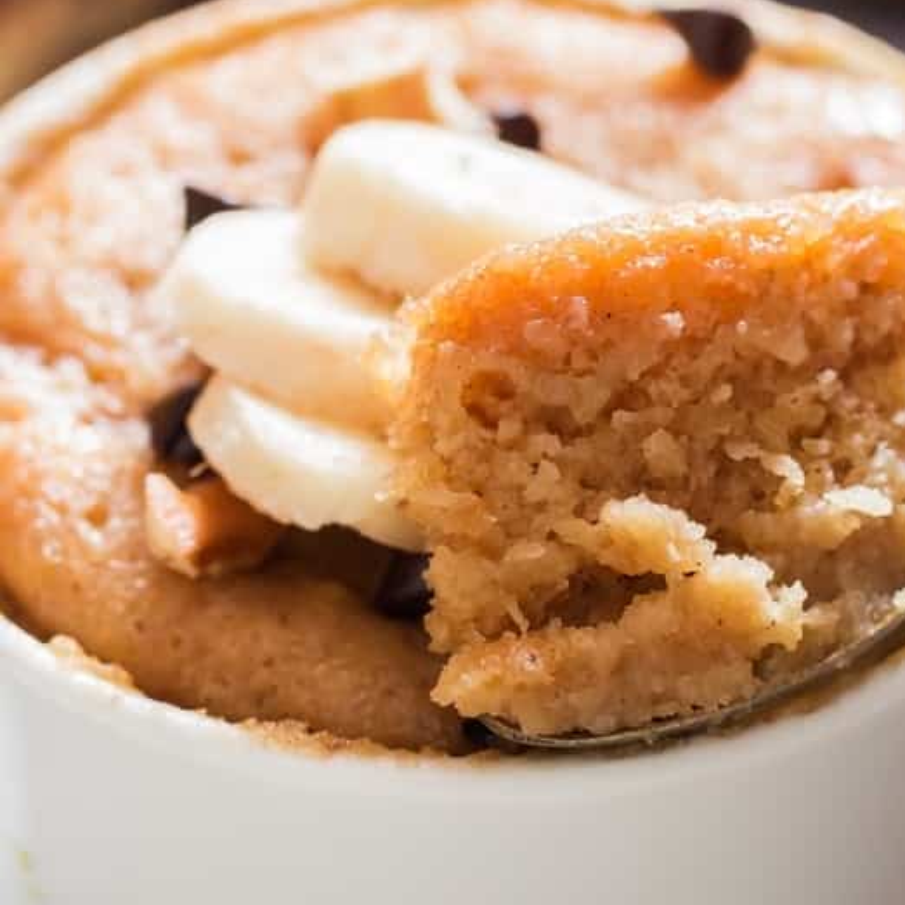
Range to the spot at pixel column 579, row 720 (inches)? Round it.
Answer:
10 inches
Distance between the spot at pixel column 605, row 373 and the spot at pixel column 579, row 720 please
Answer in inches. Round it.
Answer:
1 inch
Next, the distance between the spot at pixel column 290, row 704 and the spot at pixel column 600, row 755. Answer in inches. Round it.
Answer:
1 inch
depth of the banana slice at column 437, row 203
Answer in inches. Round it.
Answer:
11 inches
